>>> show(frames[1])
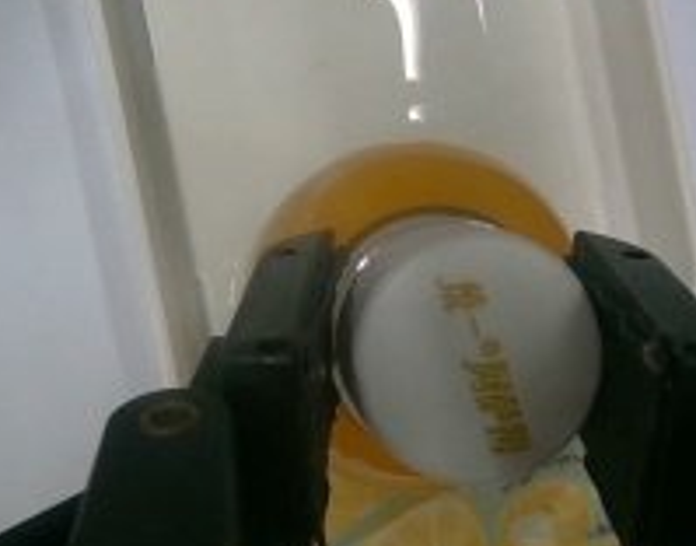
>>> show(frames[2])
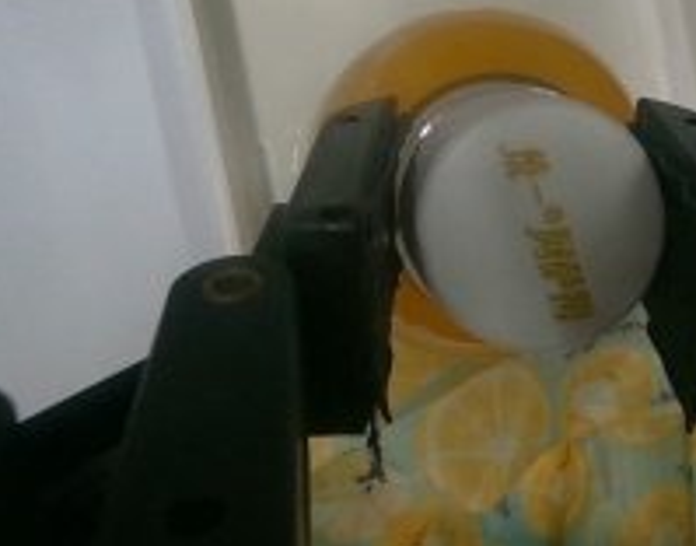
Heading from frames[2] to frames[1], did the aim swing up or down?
up
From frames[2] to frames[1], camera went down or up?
up
